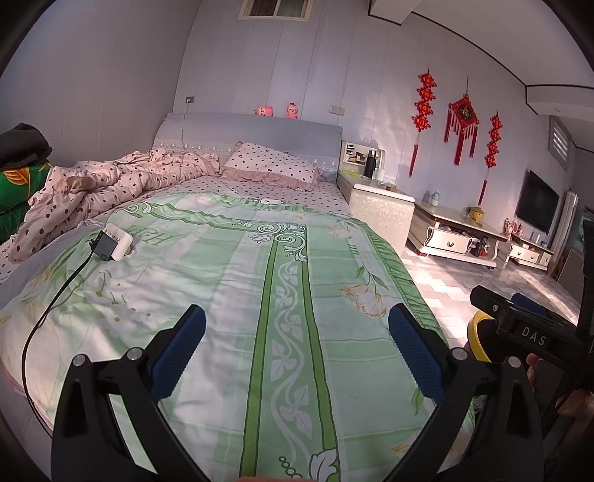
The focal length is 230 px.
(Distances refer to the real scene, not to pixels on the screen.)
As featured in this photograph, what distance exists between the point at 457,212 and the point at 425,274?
1324 mm

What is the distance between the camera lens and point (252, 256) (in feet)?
1.91

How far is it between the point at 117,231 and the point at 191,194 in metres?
0.42

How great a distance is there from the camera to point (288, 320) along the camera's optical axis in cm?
38.4

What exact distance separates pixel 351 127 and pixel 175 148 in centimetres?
188.6

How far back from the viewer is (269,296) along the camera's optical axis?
0.45 metres

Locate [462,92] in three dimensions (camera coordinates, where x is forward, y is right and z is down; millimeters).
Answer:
(1849, 2093, -1894)

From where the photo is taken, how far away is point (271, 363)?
283mm

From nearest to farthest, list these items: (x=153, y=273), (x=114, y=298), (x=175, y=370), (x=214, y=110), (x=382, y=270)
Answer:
(x=175, y=370) → (x=114, y=298) → (x=153, y=273) → (x=382, y=270) → (x=214, y=110)

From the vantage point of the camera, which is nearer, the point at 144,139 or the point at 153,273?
the point at 153,273

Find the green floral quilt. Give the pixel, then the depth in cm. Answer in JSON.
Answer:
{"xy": [231, 296], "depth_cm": 42.1}

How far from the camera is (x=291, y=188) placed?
5.554ft

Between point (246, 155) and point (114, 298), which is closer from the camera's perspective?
point (114, 298)

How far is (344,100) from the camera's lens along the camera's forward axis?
82.59 inches

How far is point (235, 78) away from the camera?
2.03 meters

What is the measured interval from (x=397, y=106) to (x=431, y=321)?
2506 mm

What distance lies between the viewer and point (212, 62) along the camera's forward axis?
1.93 metres

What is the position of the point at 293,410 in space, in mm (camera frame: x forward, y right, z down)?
(212, -5, 198)
